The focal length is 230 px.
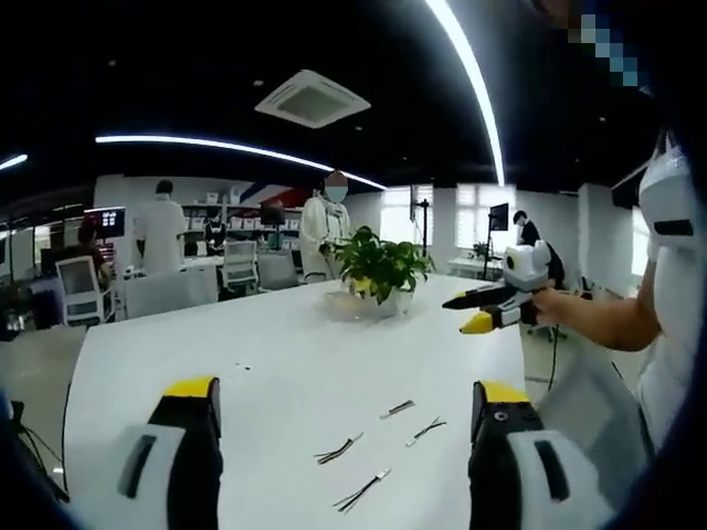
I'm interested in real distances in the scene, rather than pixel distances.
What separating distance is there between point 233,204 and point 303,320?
5.280 meters

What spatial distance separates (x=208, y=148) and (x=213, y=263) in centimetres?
288.6

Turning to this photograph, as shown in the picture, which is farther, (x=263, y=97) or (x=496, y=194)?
(x=496, y=194)

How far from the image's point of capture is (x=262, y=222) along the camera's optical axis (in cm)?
415.2

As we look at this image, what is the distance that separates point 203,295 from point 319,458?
3.128 ft

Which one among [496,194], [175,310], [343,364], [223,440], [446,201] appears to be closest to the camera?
[223,440]

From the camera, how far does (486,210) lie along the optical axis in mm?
4880

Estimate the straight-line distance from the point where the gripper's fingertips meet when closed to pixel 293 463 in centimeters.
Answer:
26.5

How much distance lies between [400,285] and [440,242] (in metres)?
5.364

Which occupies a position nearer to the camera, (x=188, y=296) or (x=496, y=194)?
(x=188, y=296)

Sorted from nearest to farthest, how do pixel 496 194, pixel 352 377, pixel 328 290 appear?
pixel 352 377 → pixel 328 290 → pixel 496 194

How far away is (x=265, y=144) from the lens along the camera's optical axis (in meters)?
3.612

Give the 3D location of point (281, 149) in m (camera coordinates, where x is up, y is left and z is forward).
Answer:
(2.433, 1.341, 3.934)

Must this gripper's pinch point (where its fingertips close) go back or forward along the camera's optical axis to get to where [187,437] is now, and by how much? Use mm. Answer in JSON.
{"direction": "back", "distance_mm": 74}

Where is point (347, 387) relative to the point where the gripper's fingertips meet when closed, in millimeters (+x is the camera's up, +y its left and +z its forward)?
(-188, 3, 333)

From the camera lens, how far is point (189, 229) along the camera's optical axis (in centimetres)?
419.1

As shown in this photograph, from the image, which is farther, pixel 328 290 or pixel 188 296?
pixel 328 290

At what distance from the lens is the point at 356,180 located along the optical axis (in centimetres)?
586.2

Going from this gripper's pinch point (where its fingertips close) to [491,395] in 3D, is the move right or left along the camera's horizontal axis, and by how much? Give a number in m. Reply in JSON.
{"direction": "right", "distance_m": 0.069}

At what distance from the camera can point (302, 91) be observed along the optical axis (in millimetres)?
1807

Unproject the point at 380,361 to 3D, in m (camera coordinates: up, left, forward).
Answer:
(-0.221, -0.077, 0.565)

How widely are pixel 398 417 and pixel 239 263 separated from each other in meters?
2.876

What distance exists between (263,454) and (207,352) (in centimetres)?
38.9

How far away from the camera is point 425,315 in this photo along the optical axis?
92.7cm

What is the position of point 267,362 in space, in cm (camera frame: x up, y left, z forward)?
(-22.0, 20.6, 53.1)

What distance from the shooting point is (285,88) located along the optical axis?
1734 millimetres

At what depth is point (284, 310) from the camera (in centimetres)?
94.2
